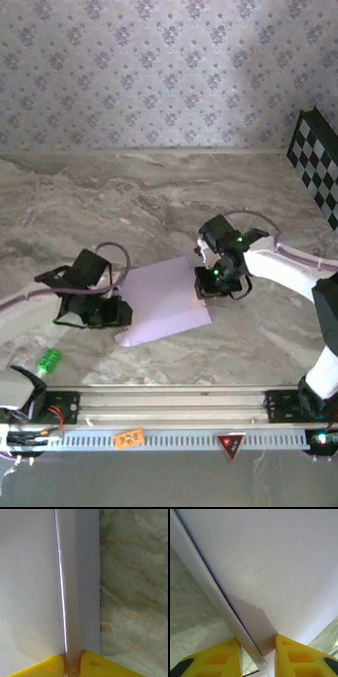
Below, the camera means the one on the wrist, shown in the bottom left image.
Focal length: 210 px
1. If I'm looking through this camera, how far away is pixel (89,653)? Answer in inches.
3.6in
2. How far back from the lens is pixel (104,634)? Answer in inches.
5.1in
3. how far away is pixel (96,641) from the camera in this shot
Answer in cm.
12.4cm
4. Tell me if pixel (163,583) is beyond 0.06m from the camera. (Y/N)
Y
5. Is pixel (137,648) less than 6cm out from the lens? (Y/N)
N
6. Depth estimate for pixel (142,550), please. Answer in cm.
10.6cm
